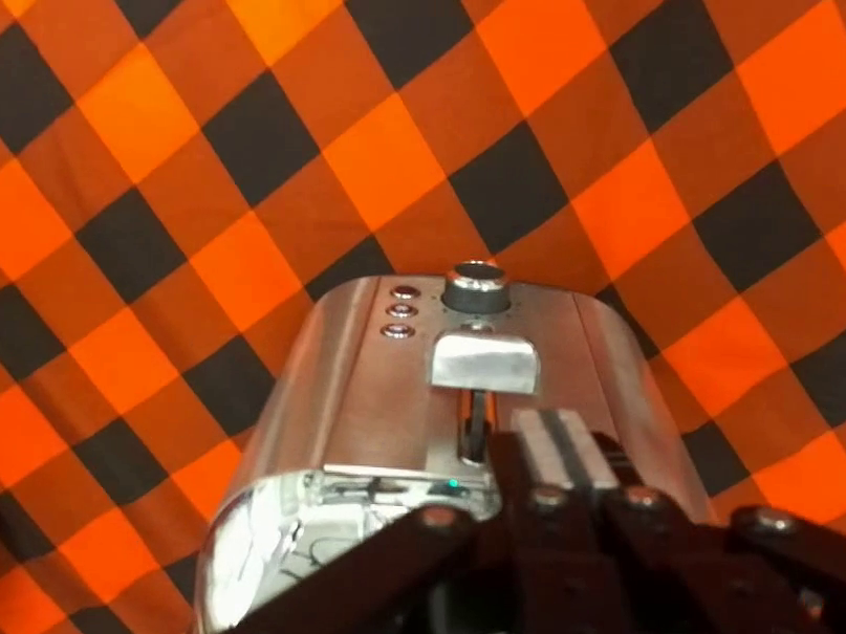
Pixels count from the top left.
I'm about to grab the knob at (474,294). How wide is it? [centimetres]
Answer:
2.3
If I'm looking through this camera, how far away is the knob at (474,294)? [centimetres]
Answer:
28.0
